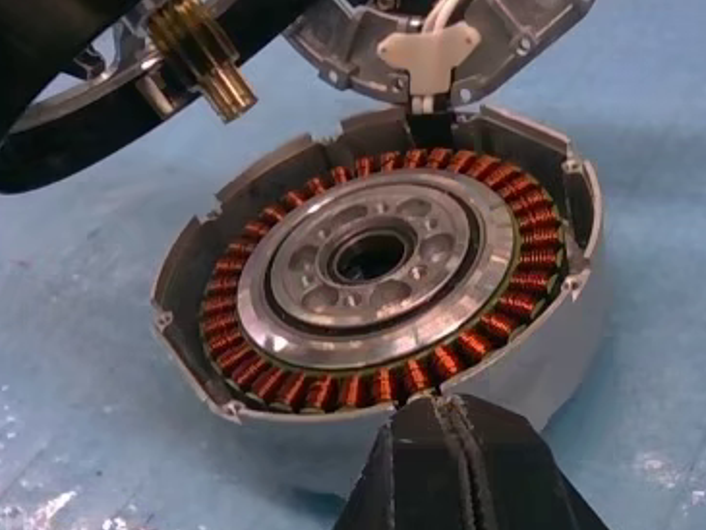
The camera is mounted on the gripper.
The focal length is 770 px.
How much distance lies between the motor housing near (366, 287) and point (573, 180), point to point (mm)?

Approximately 48 millimeters

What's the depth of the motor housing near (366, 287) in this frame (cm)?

Approximately 15.8 centimeters

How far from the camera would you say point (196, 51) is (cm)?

Approximately 14.6 centimeters

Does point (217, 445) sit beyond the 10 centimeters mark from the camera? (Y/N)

Y

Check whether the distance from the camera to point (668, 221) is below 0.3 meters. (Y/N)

Y

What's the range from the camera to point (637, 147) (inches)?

Approximately 8.2 inches

